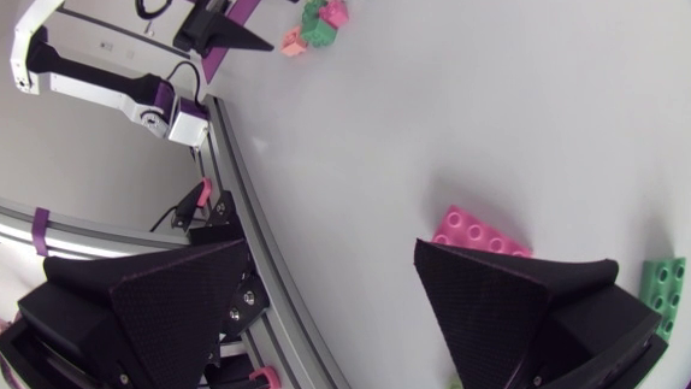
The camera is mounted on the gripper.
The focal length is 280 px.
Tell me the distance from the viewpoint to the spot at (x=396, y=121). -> Roughly 22.3 centimeters.
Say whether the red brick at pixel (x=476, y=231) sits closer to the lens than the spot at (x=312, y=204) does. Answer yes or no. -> Yes.
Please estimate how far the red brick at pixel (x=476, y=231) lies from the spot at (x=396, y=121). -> Roughly 11.7 centimeters.
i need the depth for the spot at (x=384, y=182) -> Roughly 22.3 centimeters.
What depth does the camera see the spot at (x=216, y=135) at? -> Roughly 38.2 centimeters.
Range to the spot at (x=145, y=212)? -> Roughly 157.2 centimeters.
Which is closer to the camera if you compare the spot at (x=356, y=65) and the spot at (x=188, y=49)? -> The spot at (x=188, y=49).
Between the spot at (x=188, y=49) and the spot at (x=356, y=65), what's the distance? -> Roughly 17.5 centimeters.
